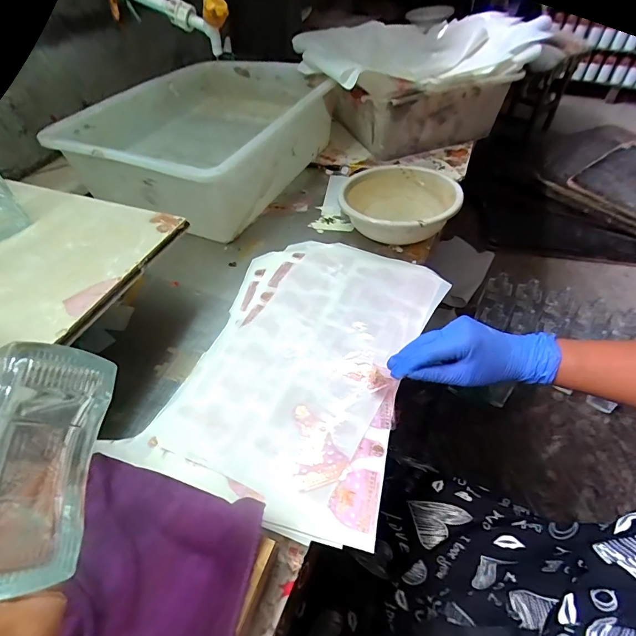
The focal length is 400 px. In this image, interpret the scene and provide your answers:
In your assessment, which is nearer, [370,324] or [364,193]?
[370,324]

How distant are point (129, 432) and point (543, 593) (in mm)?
426

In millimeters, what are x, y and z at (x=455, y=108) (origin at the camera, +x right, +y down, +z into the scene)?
(288, -440, 842)

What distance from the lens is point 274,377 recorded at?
0.484 metres

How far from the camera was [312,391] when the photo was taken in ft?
1.539

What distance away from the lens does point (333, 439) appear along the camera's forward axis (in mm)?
426

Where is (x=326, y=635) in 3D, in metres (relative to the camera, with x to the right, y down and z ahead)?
(0.010, 0.357, 0.451)

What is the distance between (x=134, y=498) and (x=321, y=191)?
0.622m

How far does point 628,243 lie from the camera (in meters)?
1.559

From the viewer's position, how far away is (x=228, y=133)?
79.9 centimetres

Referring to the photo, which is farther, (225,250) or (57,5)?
(57,5)

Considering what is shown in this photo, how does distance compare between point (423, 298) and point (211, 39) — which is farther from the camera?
point (211, 39)

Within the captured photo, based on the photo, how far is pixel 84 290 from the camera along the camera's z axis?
1.400ft

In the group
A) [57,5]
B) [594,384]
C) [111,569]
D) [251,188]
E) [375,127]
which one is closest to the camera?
[111,569]

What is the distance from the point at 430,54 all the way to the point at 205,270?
0.764 m

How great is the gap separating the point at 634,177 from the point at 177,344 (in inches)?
81.57

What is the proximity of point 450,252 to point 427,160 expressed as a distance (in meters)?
0.750

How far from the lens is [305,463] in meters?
0.410

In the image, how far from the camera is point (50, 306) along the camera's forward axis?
0.412m

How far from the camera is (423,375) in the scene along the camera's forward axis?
0.436 metres

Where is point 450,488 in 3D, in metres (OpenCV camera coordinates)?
(0.166, 0.213, 0.500)

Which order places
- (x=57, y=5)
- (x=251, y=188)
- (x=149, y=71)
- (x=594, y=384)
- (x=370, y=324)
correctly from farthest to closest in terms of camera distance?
(x=149, y=71) > (x=57, y=5) > (x=251, y=188) > (x=370, y=324) > (x=594, y=384)

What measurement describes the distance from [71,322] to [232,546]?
26.2cm
